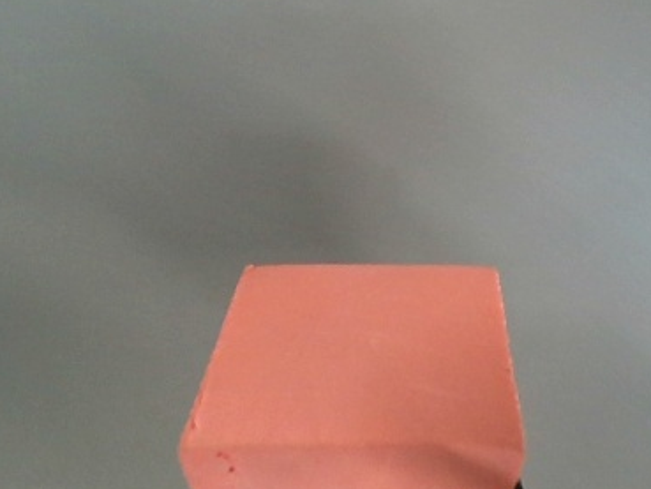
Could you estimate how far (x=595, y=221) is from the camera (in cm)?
28.9

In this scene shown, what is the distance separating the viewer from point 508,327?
30.5 centimetres

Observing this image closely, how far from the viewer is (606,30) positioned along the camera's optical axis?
273 millimetres

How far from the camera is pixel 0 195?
1.131 feet

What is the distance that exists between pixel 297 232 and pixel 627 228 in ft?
0.486

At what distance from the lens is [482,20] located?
0.284 meters

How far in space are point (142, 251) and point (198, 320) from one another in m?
0.042

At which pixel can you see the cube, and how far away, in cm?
[355,452], 12.9 cm

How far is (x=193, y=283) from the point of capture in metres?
0.334

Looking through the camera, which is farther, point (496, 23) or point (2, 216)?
point (2, 216)

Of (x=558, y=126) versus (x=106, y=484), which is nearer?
(x=558, y=126)

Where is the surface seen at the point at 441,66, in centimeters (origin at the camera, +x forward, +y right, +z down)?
(29.1, 5.1, -7.7)

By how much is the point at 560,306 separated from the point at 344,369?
0.183 meters

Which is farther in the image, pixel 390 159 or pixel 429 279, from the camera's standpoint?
pixel 390 159

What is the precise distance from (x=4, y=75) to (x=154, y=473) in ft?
0.670

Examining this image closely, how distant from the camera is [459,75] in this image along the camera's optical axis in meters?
0.290

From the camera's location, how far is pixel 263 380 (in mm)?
145

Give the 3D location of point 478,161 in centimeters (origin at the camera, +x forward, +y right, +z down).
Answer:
(29.5, 6.8, -3.7)
